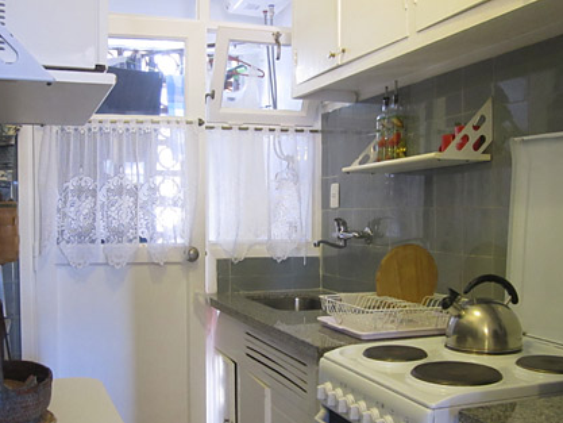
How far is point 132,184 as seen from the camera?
294cm

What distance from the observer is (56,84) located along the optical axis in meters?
1.24

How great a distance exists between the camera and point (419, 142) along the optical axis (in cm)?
248

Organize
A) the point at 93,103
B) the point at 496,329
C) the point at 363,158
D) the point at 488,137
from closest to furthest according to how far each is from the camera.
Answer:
the point at 93,103
the point at 496,329
the point at 488,137
the point at 363,158

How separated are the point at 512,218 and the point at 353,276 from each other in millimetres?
1073

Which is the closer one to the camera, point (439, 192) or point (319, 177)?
point (439, 192)

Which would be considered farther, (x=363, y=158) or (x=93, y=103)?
(x=363, y=158)

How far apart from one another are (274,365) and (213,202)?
1119 millimetres

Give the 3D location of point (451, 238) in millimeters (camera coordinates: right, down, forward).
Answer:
(621, 100, 2285)

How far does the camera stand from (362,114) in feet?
9.44

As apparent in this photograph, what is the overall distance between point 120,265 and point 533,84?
1944mm

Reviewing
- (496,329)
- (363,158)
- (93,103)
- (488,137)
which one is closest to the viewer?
(93,103)

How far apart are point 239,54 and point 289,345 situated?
1647mm

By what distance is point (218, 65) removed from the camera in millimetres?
3037

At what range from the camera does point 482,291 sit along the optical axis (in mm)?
2119

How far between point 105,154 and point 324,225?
3.77 ft

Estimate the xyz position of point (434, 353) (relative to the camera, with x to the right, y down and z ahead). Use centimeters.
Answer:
(44, 41, 178)

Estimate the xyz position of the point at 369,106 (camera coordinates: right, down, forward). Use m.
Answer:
(0.39, -0.47, 2.82)

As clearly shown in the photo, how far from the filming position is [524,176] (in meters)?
1.96

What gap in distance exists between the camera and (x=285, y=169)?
318 cm

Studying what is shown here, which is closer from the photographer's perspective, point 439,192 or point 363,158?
point 439,192

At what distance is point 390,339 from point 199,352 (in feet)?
4.70

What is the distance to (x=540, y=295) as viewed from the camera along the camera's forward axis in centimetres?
189
